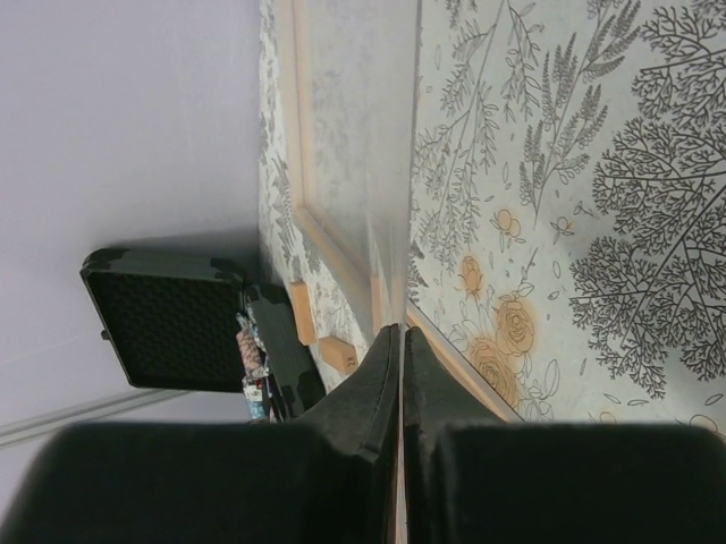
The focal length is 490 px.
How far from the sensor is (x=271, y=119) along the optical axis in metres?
0.579

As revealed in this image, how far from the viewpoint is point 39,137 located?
0.556 metres

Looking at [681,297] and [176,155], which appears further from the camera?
[176,155]

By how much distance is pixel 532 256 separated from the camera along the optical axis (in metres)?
0.211

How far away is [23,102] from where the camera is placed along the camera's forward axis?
525 mm

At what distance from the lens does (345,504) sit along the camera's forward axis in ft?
0.148

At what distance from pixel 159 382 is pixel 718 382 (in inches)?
35.64

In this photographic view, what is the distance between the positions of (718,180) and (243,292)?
0.638m

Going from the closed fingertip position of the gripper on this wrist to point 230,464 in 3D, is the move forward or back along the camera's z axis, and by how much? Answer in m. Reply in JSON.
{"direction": "back", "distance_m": 0.116}

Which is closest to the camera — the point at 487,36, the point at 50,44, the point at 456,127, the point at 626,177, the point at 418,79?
the point at 626,177

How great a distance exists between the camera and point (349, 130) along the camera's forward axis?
37.0 cm

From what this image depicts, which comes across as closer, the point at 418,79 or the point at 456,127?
the point at 456,127

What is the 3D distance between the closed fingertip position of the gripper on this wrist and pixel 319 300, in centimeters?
40.4

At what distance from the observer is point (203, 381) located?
35.84 inches

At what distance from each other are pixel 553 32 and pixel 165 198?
604 mm

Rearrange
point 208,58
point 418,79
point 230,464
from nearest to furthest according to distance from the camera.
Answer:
point 230,464
point 418,79
point 208,58

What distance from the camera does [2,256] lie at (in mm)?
653

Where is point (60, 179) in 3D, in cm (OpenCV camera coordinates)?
(-35.2, -10.8, 60.3)

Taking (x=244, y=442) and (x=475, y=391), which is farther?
(x=475, y=391)

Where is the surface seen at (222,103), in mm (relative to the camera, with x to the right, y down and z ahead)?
(-166, -202, 605)

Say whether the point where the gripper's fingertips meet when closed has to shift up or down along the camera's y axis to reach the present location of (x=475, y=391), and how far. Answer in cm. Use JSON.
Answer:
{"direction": "down", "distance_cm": 4.9}

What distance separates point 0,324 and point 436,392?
0.837 metres

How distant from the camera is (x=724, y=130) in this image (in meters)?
0.127

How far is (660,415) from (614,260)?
5.7cm

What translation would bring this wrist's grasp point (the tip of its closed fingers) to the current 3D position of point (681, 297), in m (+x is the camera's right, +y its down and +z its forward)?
(0.090, -0.012, 0.000)

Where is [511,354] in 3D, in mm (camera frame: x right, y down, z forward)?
(74, 41, 240)

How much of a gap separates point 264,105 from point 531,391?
487 millimetres
